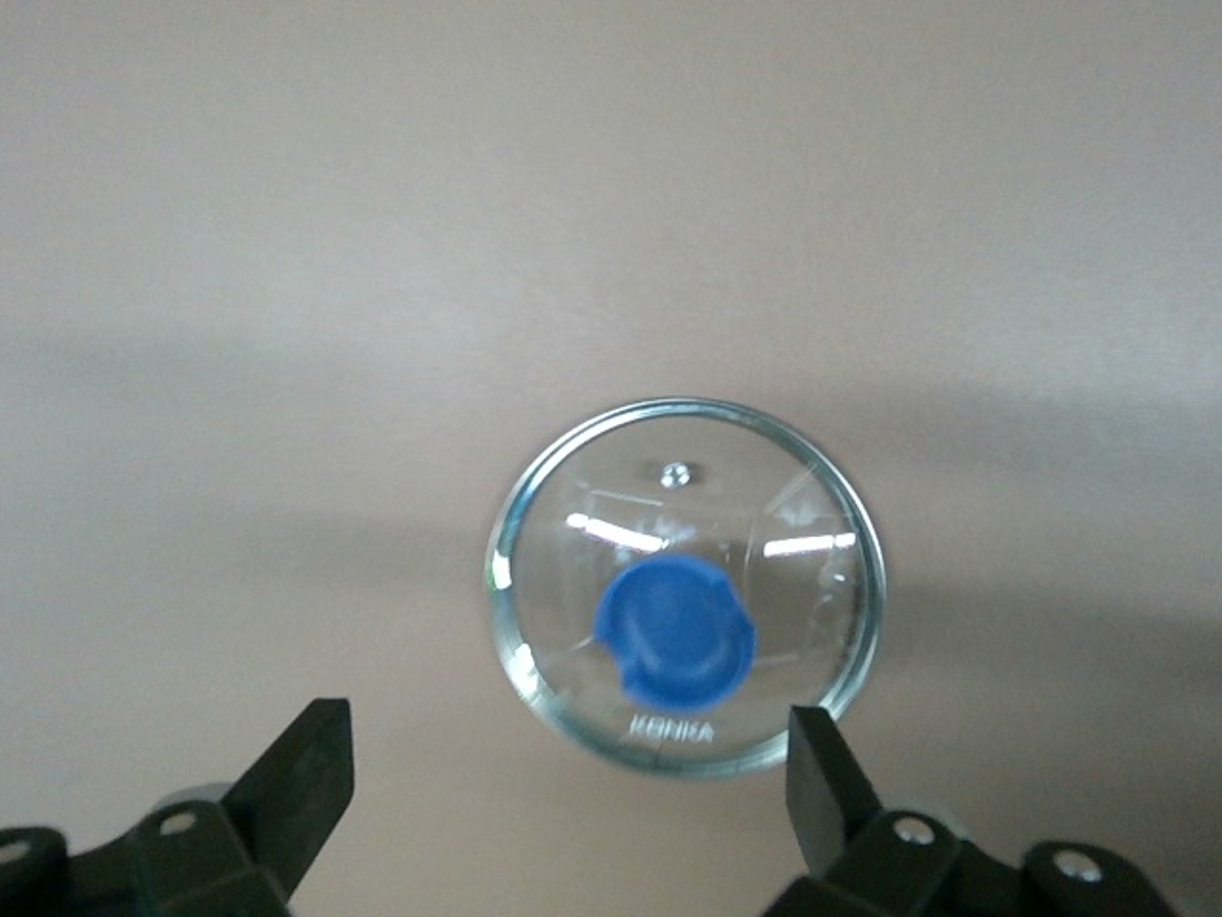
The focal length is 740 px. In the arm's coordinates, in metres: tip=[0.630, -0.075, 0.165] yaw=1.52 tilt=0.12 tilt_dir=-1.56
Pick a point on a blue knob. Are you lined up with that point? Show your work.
Blue knob: pixel (673, 621)
Spot straight below the gripper: (626, 602)
Offset right in the image ≈ 0.017 m
Offset up in the image ≈ -0.006 m
Image right, in the arm's axes = (cos(yaw), sin(yaw)) = (cos(1.52), sin(1.52)) = (0.051, 0.999)
Image up, in the arm's axes = (-sin(yaw), cos(yaw)) = (-0.999, 0.051)
Move = offset right * image right + offset up * image up = 0.017 * (0.051, 0.999) + (-0.006) * (-0.999, 0.051) = (0.007, 0.017) m
Target = tip + move = (0.630, -0.075) + (0.007, 0.017) = (0.637, -0.058) m
Distance to move = sqrt(0.007^2 + 0.017^2) = 0.018 m
Lined up (within 0.02 m)? 0.018 < 0.02, so yes
